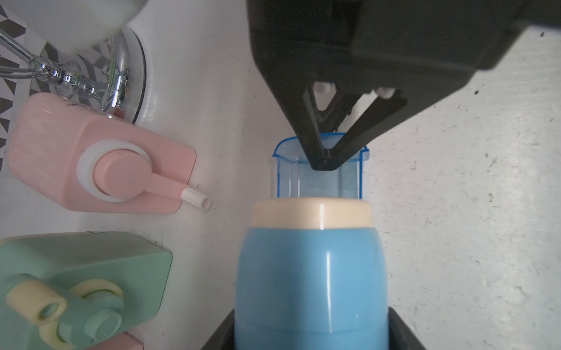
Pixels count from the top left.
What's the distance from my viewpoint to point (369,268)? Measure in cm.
Maybe 6.8 centimeters.

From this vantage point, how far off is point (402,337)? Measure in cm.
6.3 centimeters.

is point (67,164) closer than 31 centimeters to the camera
yep

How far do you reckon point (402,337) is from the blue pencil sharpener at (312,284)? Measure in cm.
Straight line: 3.2 centimeters.

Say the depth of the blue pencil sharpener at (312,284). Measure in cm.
It's roughly 6.4 centimeters from the lens.

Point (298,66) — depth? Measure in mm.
67 millimeters.

